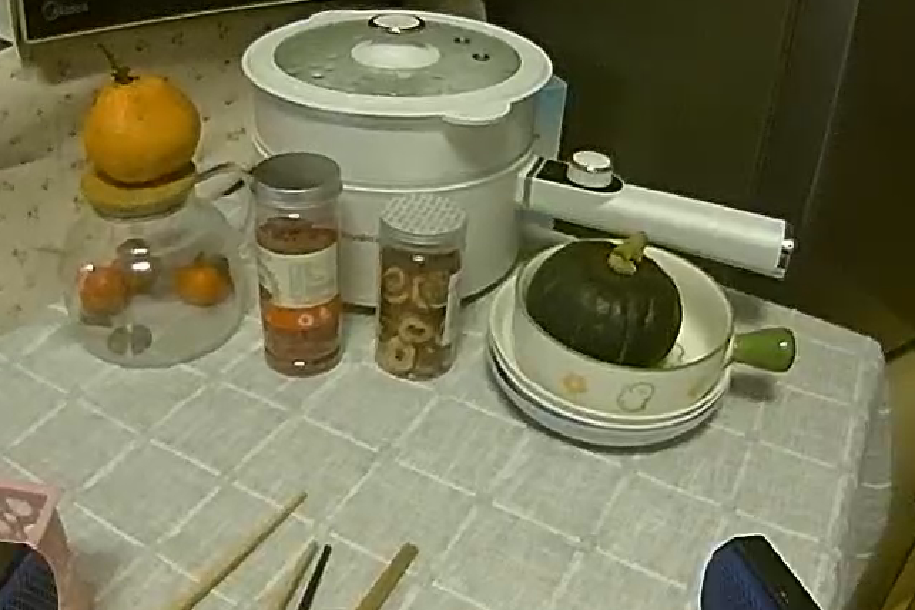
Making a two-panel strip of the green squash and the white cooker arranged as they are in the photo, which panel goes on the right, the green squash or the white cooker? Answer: The green squash.
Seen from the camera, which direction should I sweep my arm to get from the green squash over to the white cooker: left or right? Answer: Left.
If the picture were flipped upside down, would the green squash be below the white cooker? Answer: No.
